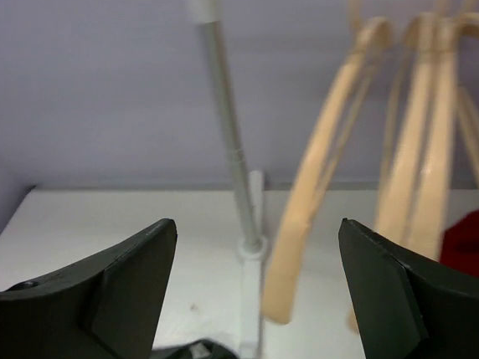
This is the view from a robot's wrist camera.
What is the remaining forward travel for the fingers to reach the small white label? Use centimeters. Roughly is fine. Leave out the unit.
5
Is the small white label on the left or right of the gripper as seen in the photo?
left
